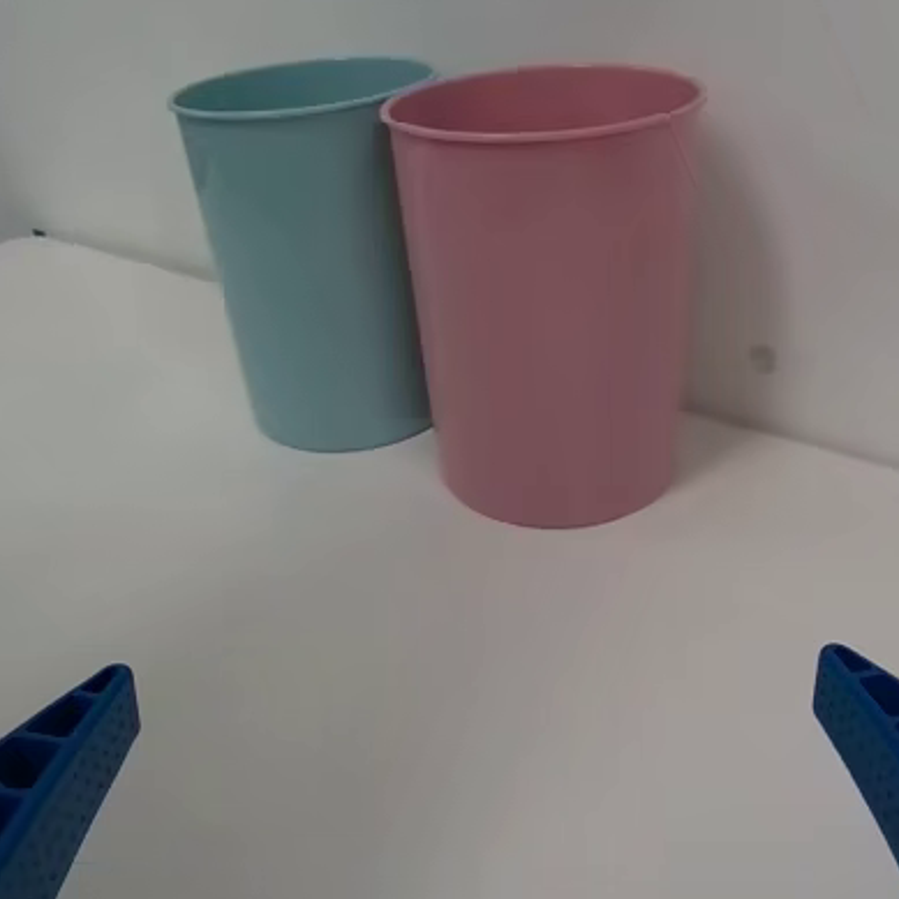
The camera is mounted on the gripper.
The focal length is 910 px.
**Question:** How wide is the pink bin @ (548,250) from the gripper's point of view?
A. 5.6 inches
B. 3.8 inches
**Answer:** A.

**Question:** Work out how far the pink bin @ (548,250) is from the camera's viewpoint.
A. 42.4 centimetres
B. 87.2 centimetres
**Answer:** A.

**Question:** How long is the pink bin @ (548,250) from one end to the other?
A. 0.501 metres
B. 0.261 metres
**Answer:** B.

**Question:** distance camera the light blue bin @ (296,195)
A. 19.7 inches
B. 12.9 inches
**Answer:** A.

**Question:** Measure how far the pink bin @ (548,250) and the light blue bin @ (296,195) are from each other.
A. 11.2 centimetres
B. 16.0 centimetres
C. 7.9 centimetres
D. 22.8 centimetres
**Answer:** B.

